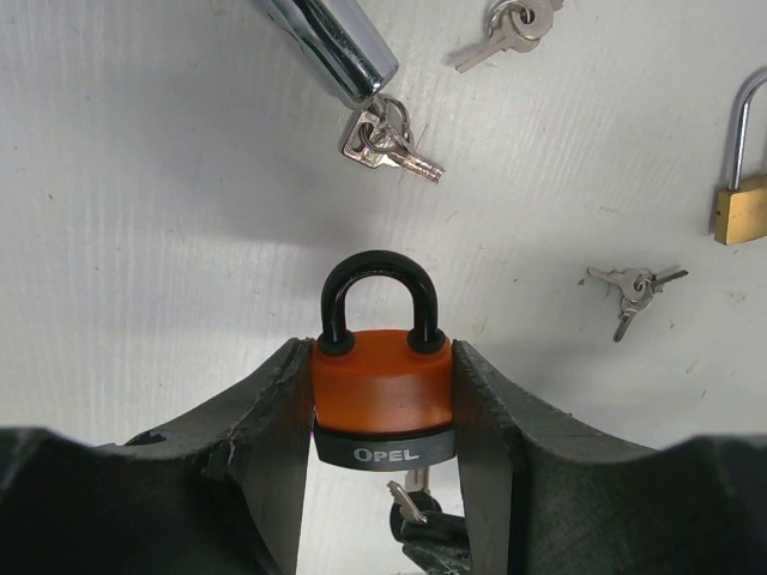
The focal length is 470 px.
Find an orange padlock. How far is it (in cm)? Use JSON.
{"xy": [381, 382], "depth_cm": 12.6}
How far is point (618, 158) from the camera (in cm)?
19.5
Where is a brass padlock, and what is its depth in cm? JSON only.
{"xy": [741, 204], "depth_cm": 20.8}
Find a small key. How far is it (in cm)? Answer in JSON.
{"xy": [398, 156], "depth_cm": 17.2}
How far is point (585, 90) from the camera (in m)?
0.178
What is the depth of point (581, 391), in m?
0.264
